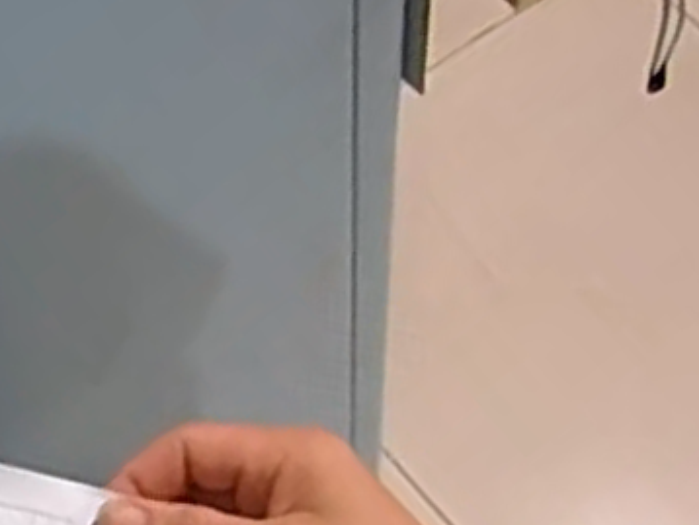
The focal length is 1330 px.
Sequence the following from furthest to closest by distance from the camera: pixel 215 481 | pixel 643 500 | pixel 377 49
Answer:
pixel 643 500
pixel 377 49
pixel 215 481

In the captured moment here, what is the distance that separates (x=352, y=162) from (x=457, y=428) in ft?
3.25

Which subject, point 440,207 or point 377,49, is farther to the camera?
point 440,207

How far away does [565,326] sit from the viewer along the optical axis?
1767mm

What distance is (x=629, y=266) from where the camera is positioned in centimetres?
180.1

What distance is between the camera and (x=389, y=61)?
708 millimetres

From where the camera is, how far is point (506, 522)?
1.68 meters

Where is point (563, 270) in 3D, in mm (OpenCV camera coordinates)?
(283, 11, 1784)

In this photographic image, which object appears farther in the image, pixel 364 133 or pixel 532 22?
pixel 532 22

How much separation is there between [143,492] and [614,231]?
142.6cm

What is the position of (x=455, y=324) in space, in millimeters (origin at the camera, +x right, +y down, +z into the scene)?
(136, 81, 1722)

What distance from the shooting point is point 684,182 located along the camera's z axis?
1825mm

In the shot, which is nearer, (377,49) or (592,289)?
(377,49)

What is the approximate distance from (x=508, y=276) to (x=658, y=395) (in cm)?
25.1

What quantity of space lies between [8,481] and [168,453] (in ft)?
0.18

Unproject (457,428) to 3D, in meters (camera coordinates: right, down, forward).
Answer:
(0.137, 0.210, 1.691)

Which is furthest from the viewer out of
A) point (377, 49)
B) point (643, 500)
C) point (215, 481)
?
point (643, 500)

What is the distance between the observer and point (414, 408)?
1673 mm

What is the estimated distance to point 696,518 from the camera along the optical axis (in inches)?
68.18

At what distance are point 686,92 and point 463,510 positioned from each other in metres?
0.70

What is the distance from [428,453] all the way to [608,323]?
12.11 inches

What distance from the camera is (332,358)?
2.791 feet

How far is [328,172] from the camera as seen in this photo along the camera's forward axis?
73.5 centimetres
